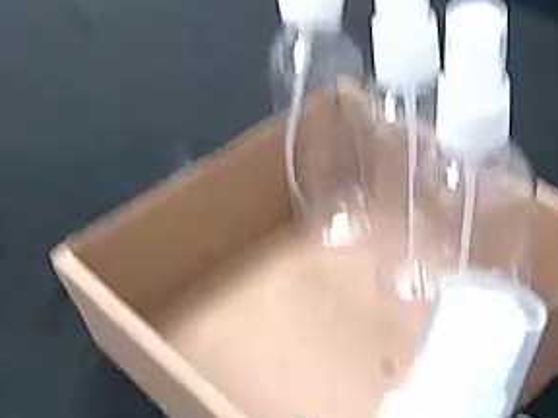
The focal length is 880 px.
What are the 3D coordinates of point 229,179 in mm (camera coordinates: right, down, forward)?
(-20, -12, 358)

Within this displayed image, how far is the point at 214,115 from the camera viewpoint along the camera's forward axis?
45.1cm

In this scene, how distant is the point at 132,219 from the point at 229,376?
70mm

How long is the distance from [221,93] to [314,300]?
5.95 inches

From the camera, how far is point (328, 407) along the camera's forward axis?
1.042 ft

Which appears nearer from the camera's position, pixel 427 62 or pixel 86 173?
pixel 427 62

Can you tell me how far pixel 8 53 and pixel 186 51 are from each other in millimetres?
102

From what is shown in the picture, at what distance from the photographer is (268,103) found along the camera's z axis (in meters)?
0.45

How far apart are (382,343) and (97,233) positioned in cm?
11.4

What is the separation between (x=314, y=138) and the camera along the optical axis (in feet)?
1.08

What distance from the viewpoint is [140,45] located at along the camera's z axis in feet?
1.65

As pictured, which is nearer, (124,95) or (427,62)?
(427,62)

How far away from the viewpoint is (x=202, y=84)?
47.0 cm

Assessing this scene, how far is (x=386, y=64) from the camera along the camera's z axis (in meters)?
0.27

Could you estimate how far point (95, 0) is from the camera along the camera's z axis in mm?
541

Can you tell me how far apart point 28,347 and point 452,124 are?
0.672 feet

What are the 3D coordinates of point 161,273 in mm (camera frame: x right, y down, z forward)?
(-47, 26, 358)

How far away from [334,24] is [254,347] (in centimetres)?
12.7

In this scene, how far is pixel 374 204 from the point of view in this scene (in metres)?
0.35

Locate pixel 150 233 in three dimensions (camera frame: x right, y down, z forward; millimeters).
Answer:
(-49, 10, 347)
